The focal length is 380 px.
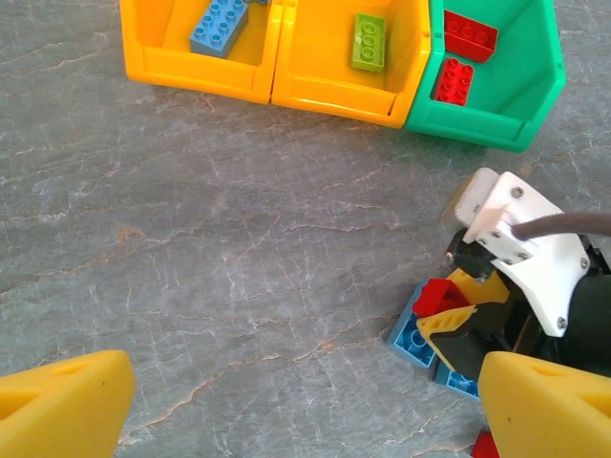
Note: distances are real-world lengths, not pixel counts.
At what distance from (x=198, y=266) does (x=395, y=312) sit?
0.167 m

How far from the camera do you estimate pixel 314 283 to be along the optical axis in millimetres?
310

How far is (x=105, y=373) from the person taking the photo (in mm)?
82

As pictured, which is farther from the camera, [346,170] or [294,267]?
[346,170]

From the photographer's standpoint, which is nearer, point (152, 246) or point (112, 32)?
point (152, 246)

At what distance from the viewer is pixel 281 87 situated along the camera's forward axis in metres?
0.314

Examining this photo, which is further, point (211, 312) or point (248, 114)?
point (248, 114)

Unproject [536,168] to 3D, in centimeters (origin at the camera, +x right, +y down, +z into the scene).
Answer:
(24.1, -6.3, 38.2)

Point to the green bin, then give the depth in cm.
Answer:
(477,129), 33.7 cm

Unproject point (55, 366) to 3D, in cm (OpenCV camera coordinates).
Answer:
(-5.3, 3.0, 8.0)

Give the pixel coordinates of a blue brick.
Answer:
(220, 24)

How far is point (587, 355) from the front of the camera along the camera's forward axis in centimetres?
17.2

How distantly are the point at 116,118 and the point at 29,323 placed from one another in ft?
0.587

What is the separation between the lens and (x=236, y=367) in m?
0.282

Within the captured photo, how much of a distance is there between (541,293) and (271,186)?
0.719 ft

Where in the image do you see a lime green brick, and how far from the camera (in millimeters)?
(368, 41), 382 millimeters

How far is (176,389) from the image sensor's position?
0.271m

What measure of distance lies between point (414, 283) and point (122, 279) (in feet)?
0.783

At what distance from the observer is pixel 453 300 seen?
0.271m

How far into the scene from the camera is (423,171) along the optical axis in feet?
1.179
